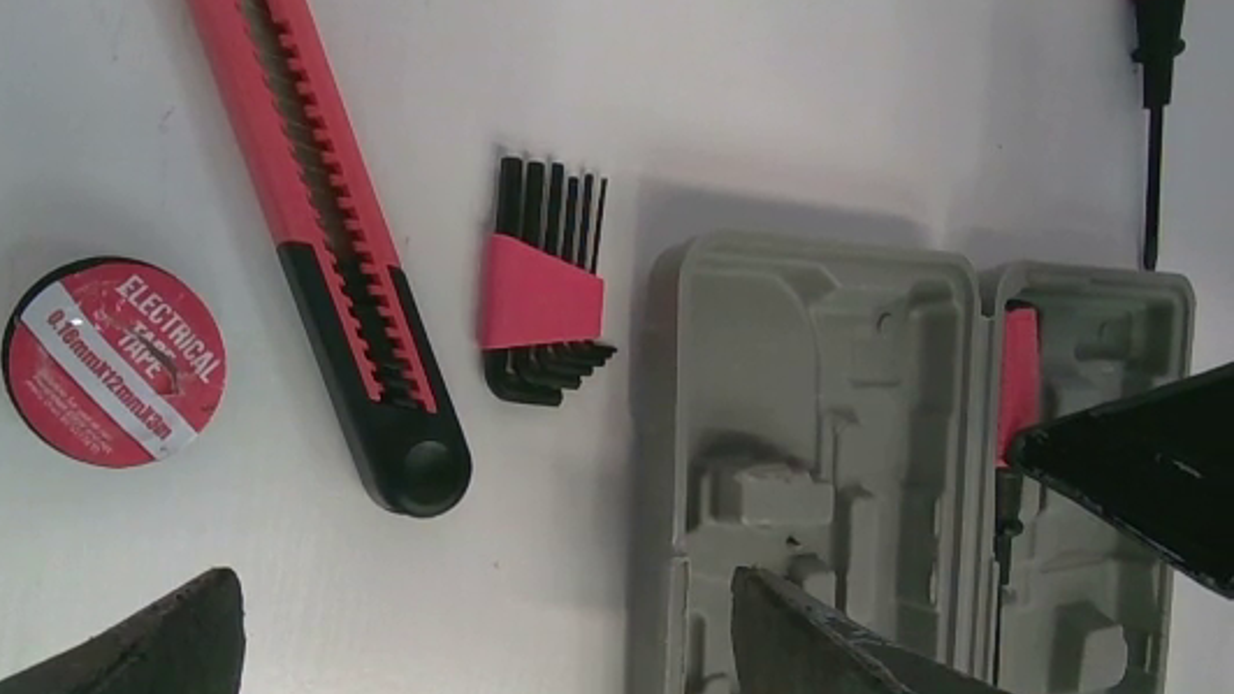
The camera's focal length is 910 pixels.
Prompt: Would turning the camera to the right make the grey plastic hinged tool case near (819, 374) drift toward the edge of the frame?
Response: no

Prompt: If this image were split down the middle into two tiles, which tile would hold the part of the grey plastic hinged tool case near (819, 374), right or left?
Response: right

